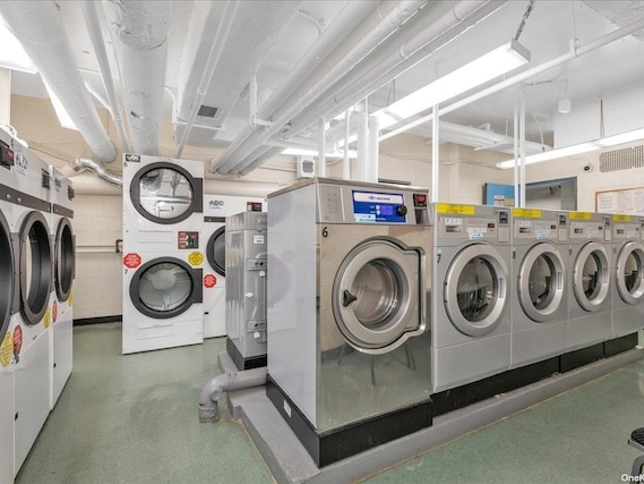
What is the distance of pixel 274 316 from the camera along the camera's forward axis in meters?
2.18

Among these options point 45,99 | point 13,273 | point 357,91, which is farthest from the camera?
point 45,99

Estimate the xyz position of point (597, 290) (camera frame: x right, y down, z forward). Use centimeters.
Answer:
(271, 48, 314)

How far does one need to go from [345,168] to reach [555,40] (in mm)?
2499

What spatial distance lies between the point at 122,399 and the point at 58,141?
3.73 meters

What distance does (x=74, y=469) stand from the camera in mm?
1822

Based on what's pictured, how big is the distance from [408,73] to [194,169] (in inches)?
109

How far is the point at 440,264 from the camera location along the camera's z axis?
2.08 meters

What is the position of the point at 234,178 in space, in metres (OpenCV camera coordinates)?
(-1.43, -1.04, 5.22)

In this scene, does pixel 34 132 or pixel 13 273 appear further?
pixel 34 132

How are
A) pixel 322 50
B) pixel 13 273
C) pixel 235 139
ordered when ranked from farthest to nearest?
pixel 235 139 > pixel 322 50 > pixel 13 273

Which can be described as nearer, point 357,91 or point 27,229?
point 27,229

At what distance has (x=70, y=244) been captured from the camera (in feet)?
9.40

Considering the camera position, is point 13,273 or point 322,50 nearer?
point 13,273

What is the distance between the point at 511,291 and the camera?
242 centimetres

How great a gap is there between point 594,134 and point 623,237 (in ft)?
7.10

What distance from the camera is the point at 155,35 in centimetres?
169

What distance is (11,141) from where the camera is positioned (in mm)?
1584

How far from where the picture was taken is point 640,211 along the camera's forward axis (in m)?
4.72

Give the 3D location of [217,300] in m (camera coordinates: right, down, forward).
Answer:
(-1.40, 0.79, 4.28)

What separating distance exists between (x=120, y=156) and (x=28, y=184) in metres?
3.30

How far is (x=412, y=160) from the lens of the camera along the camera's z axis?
6.24 meters

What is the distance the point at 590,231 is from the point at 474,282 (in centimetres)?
149
